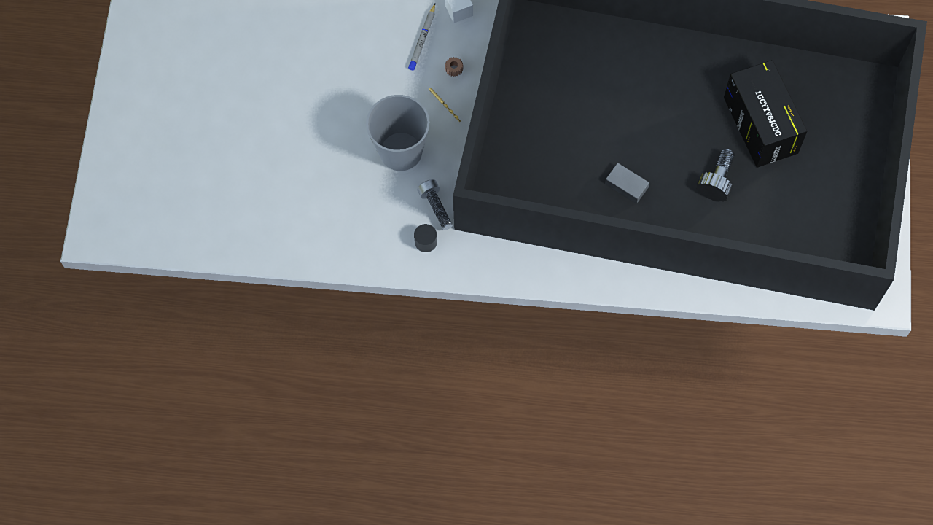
The box at (764, 114) has a depth from the camera of 2.37 meters.
The actual distance between point (177, 262) and the pen at (422, 39) is close to 0.49 meters.
The z-distance from the camera to the pen at (422, 39) is 2.50 meters.
Of point (916, 514) and the cap at (426, 238), the more distant from the viewpoint is point (916, 514).
Point (459, 70) lies at roughly 2.48 meters from the camera.
Seen from the camera, point (444, 105) lies at a depth of 2.47 meters.
The image puts point (923, 36) at a depth of 2.37 meters.
